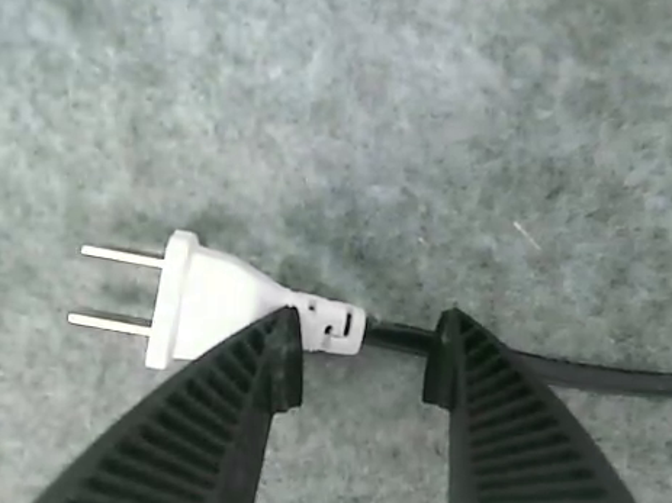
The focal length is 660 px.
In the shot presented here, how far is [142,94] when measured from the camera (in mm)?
124

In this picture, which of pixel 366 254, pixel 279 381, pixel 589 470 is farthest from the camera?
pixel 366 254

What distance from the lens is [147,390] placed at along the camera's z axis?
0.132 meters

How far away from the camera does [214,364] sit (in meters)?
0.104

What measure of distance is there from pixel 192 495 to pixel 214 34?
0.081m

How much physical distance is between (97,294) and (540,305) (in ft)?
0.288

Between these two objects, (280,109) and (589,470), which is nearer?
(589,470)

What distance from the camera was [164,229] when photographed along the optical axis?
0.420 feet

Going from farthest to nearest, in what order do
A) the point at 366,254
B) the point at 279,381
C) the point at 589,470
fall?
the point at 366,254, the point at 279,381, the point at 589,470

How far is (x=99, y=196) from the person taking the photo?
0.126 meters

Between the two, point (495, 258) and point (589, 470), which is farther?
point (495, 258)

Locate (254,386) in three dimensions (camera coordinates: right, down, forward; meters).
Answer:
(-0.013, 0.021, 0.103)

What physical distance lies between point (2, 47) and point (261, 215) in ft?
0.188

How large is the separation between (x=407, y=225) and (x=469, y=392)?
39mm

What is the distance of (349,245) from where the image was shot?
130 millimetres

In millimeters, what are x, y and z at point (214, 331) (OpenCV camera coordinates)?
(-22, 14, 119)

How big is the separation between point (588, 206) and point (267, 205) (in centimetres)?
6.4

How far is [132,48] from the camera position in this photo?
123 mm

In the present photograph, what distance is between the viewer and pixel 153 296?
0.426ft

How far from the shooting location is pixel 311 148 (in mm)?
127

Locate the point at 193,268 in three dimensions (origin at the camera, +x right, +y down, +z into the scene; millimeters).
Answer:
(-25, 3, 116)
